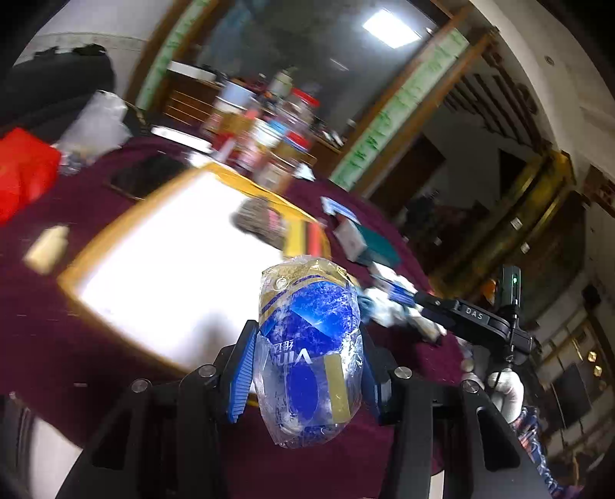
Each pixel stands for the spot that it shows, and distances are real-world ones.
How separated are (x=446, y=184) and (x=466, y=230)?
4.282 ft

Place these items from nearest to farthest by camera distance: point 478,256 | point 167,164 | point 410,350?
point 167,164 < point 410,350 < point 478,256

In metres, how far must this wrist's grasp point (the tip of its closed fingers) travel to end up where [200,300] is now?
0.128

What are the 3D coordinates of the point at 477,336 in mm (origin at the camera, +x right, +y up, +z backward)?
(212, -87, -223)

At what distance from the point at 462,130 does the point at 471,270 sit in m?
3.135

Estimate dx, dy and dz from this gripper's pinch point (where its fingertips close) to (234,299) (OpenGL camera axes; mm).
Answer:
(-72, -1, -107)

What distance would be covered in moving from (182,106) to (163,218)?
1.291 m

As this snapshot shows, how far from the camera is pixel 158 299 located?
0.182 meters

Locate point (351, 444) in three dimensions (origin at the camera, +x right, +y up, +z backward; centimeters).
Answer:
(4.7, -17.7, -18.1)

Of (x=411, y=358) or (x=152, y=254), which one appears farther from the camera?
(x=411, y=358)

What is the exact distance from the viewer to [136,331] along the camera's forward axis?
0.150 m

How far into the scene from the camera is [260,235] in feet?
1.108

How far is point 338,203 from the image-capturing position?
2.363 ft

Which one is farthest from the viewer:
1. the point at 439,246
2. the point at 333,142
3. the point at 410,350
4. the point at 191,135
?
the point at 439,246

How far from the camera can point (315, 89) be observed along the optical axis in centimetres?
115.8

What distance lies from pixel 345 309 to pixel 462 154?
4.970 m

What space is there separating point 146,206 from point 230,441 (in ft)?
0.782

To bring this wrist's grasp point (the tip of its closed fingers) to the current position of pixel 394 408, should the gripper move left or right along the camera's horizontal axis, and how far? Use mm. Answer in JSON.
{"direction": "right", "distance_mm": 32}

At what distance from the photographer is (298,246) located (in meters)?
0.341

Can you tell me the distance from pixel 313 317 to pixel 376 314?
0.289 meters

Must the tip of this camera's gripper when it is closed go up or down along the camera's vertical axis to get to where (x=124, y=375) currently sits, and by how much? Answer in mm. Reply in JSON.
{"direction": "down", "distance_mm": 43}

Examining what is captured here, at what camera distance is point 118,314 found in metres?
0.147

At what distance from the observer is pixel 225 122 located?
40.9cm

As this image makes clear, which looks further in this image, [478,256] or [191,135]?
[478,256]

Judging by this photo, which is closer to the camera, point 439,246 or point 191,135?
point 191,135

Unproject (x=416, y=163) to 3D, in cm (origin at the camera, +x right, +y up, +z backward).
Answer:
(222.4, 200.7, -396.6)

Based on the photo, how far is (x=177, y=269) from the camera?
21.8 centimetres
